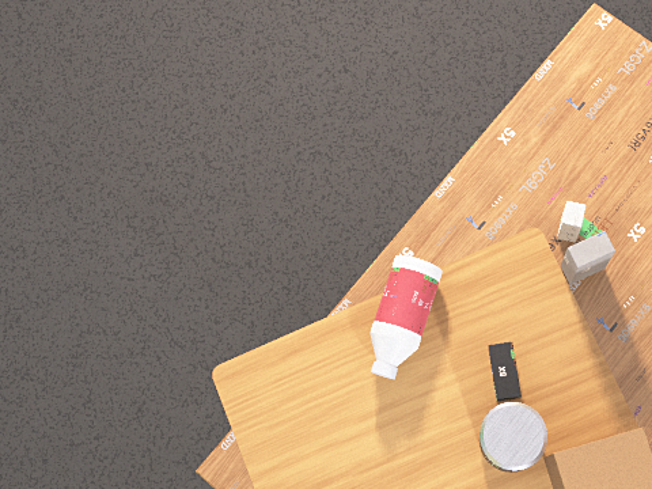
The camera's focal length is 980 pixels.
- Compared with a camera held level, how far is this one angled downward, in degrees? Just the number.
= 73
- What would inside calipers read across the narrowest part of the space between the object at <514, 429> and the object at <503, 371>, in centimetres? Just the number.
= 1.1
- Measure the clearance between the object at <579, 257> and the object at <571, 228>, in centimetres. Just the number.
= 1.9
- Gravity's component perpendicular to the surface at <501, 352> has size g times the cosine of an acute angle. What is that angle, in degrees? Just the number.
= 0
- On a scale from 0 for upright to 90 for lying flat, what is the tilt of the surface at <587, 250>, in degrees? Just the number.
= 90
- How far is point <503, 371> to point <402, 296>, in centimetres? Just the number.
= 15.1
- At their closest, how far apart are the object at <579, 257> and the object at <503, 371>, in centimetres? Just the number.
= 10.4
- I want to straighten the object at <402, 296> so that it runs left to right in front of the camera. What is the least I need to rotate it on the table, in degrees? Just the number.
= 71
